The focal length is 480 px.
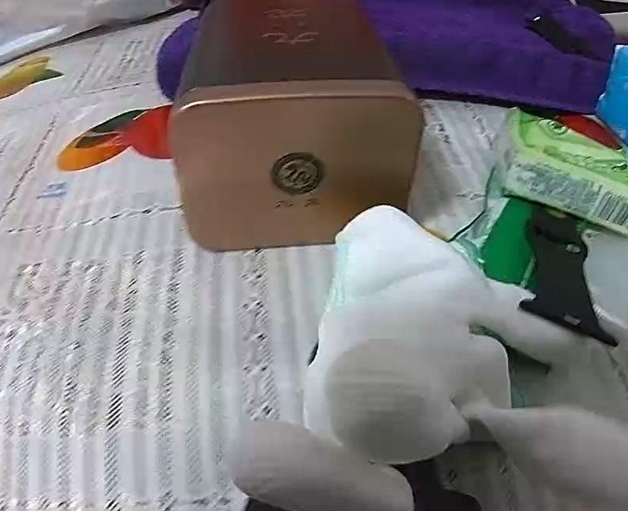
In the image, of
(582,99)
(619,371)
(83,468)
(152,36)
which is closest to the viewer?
(83,468)

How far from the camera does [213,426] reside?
5.08 inches

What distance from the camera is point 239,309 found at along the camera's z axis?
0.160m

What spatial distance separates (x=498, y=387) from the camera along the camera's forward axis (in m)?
0.107

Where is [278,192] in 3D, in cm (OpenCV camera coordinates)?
(-1.2, -2.2, 16.3)

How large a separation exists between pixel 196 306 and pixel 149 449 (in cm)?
5.3

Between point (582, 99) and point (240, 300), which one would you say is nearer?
point (240, 300)

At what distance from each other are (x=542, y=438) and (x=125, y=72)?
1.050 feet

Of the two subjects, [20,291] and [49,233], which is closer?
[20,291]

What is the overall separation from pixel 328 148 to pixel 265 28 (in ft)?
0.220

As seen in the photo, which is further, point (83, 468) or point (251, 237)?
point (251, 237)

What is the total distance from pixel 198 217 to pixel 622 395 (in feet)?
0.526

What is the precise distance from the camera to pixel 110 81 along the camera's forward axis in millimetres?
290

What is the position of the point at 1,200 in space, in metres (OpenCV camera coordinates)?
(-0.158, -0.034, 0.207)

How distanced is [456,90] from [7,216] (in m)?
0.246

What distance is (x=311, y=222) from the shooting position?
17.5 centimetres

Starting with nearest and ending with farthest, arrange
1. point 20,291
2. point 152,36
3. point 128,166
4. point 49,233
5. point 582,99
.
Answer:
point 20,291 < point 49,233 < point 128,166 < point 582,99 < point 152,36

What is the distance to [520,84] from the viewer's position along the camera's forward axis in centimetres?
25.6

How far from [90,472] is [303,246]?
0.109 meters

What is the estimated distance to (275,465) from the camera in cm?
7.8

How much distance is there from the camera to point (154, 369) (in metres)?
0.142

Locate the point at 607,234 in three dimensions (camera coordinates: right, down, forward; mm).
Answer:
(134, -14, 194)

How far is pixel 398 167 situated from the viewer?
0.162 meters
